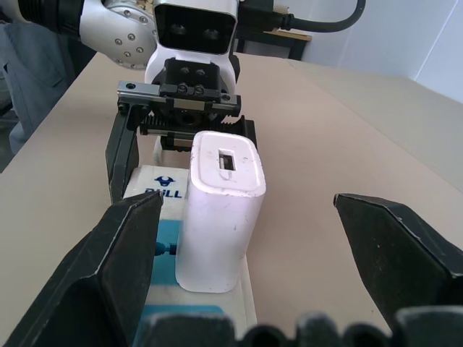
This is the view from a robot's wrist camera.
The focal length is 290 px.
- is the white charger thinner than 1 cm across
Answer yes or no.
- No
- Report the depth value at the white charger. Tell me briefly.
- The white charger sits about 9.0 cm away.
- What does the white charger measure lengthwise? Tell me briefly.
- My estimate is 6.3 cm.
